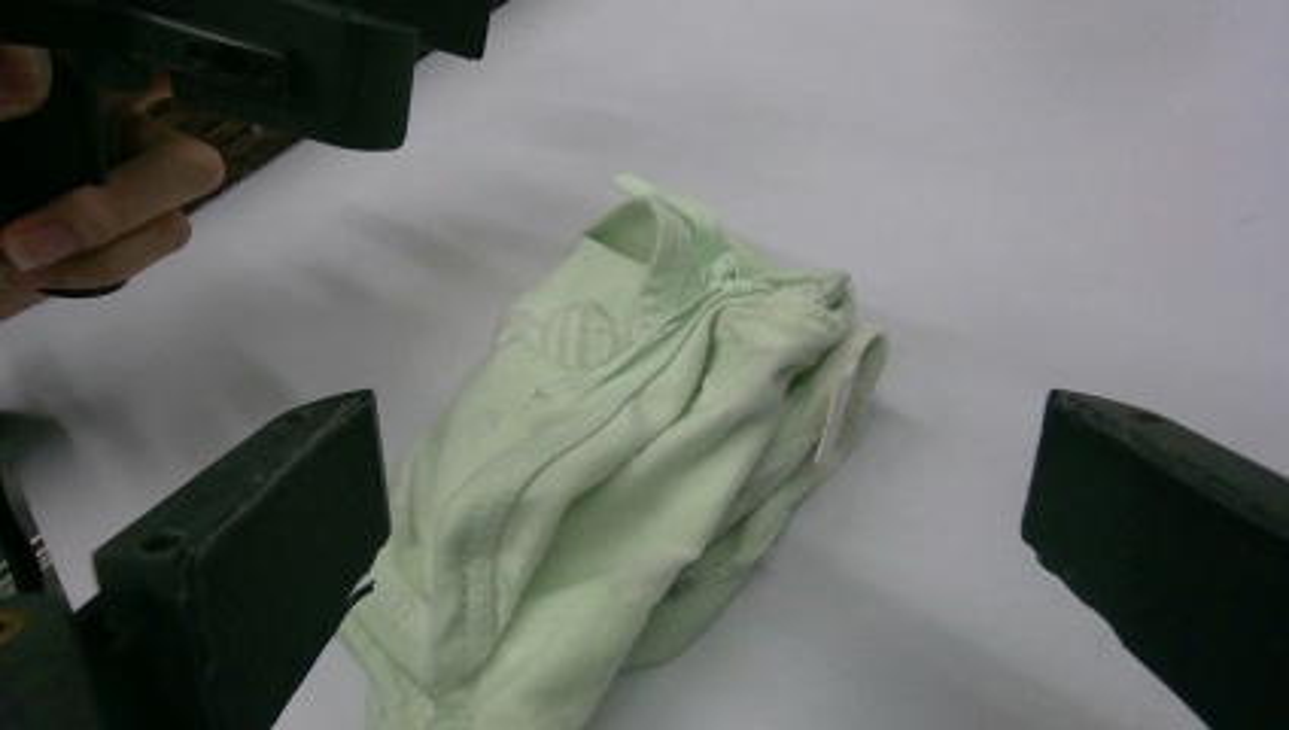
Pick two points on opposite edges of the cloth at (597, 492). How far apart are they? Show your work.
True span ≈ 8.1 cm
Edges: (464, 386), (731, 598)
Apparent span = √((731 − 464)² + (598 − 386)²) = 341 px
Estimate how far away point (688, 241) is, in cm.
16.7
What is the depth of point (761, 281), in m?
0.16
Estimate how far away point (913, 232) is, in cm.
20.0
